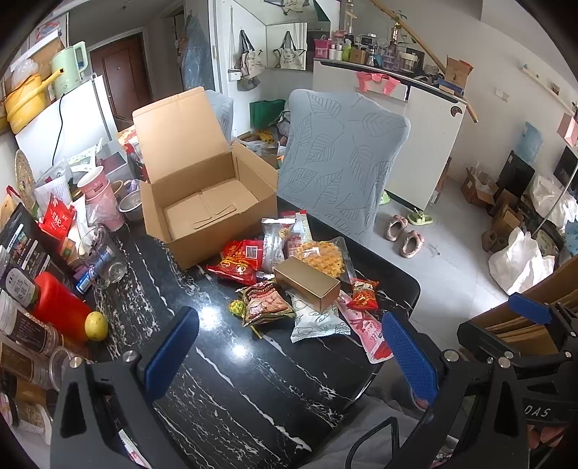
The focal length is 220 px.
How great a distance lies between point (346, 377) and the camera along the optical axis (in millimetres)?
287

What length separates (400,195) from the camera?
1.604 m

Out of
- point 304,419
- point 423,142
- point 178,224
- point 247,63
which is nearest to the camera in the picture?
point 304,419

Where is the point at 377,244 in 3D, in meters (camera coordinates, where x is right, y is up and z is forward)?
(0.590, -0.002, 1.388)

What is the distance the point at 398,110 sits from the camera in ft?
3.806

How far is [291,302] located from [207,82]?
2157 mm

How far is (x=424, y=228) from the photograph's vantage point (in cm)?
148.5

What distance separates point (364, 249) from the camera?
44.8 centimetres

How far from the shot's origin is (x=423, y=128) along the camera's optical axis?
112.9 centimetres

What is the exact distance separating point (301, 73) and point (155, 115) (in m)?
1.839

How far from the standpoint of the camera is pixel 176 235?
1.523 ft

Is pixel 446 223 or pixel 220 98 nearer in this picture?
pixel 220 98

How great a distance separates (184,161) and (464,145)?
8.406 feet

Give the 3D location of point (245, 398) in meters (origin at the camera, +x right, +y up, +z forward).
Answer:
(-0.063, -0.229, 0.266)

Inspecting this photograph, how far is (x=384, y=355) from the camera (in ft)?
0.995

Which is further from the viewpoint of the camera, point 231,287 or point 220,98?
point 220,98

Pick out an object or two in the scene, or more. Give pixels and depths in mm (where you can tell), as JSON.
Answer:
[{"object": "black marble table", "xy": [216, 378], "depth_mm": 284}, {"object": "lemon", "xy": [96, 325]}, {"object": "cardboard box", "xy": [209, 201], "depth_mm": 536}]

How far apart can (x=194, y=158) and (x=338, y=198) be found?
487mm
